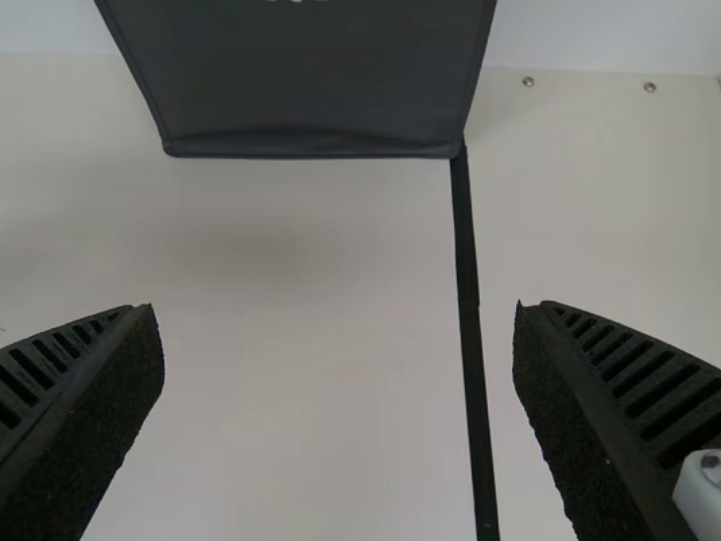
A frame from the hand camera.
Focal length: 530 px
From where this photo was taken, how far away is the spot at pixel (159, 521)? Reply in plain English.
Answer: I'd say 385 millimeters.
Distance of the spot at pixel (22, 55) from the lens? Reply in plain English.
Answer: Roughly 592 millimeters from the viewpoint.
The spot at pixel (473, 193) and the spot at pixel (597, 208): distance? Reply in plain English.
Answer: Around 124 millimeters, point to point.
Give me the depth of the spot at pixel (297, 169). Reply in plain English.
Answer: Somewhere near 531 millimeters.
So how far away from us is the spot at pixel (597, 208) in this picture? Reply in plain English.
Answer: Roughly 517 millimeters from the viewpoint.
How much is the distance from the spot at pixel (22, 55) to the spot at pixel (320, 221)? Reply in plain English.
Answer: I'd say 394 millimeters.
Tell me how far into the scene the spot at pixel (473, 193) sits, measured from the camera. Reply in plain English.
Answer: I'd estimate 521 millimeters.
